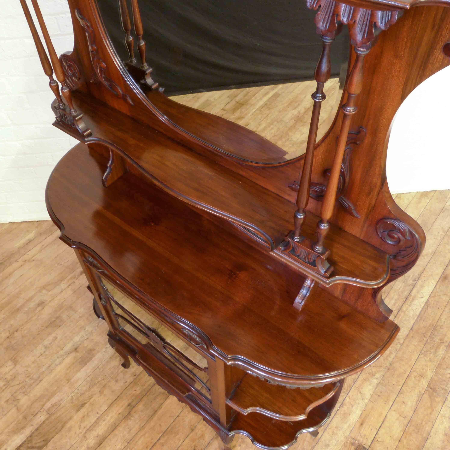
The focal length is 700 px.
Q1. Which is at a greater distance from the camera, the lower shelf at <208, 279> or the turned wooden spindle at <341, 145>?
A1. lower shelf

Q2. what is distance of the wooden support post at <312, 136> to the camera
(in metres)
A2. 1.57

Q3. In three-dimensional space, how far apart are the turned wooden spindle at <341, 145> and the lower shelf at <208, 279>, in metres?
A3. 0.66

